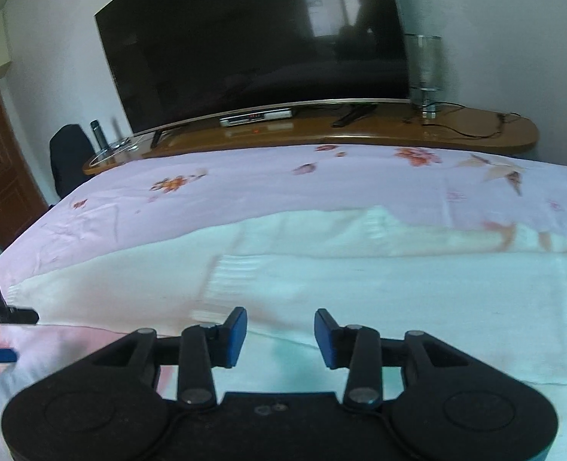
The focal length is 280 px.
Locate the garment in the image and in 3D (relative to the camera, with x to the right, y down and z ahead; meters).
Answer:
(402, 293), at (0.092, 0.048, 0.201)

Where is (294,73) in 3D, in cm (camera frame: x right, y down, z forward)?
(3.8, -50.4, 81.6)

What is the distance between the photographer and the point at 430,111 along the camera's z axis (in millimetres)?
815

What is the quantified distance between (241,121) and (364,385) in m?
1.05

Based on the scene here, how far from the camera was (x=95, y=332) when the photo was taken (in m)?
0.22

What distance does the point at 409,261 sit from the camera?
22.8 cm

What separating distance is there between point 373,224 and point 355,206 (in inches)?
1.86

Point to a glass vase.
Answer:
(423, 64)

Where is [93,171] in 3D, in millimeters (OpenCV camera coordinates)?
(-1009, -331, 1246)

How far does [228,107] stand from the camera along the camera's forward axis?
3.172 feet

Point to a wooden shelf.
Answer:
[364,129]

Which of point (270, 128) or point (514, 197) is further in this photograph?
point (270, 128)

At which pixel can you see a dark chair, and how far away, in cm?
[69,156], 167.4 cm

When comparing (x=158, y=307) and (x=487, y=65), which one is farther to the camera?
(x=487, y=65)

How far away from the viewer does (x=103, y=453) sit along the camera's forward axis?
3.1 cm

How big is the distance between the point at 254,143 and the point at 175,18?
1.974ft

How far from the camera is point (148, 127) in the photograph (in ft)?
3.73

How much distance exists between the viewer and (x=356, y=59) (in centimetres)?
71.8

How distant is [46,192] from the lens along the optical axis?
220.2 centimetres

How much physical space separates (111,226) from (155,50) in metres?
0.90

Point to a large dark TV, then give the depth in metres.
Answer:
[250,53], 0.810 metres

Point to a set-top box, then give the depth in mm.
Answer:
[256,118], 970 mm

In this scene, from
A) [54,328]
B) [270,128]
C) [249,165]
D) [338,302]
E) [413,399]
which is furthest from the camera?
[270,128]
